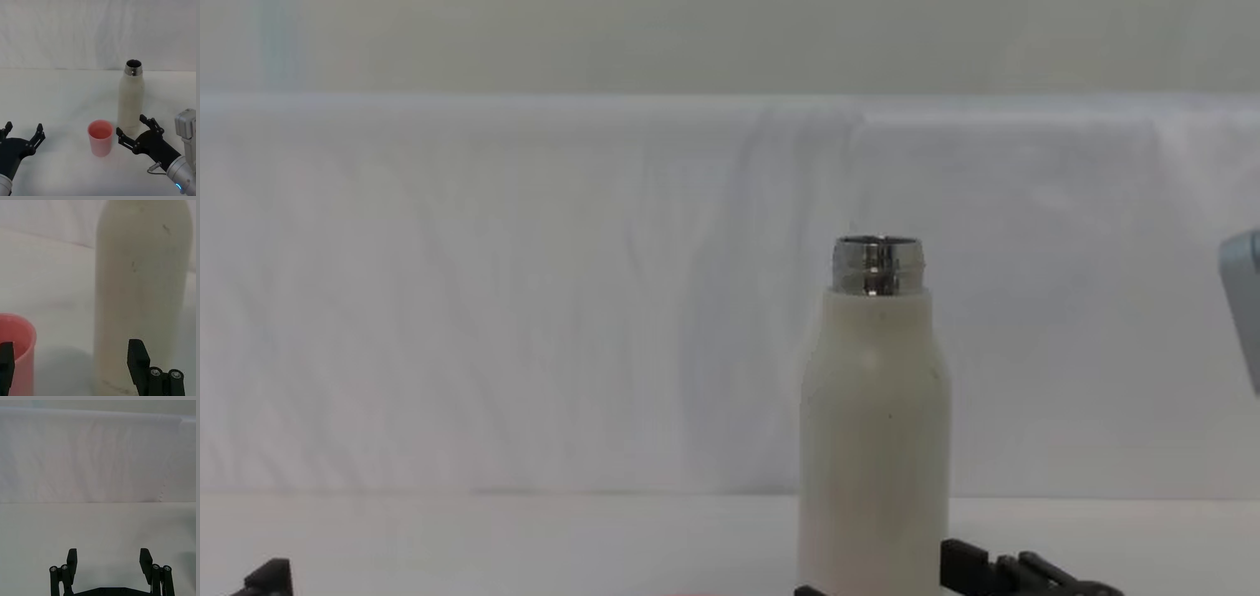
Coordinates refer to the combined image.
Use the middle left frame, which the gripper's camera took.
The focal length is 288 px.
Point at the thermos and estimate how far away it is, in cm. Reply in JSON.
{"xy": [143, 268], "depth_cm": 17.2}
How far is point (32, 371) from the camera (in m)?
0.233
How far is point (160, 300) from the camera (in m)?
0.176
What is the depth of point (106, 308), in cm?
20.0
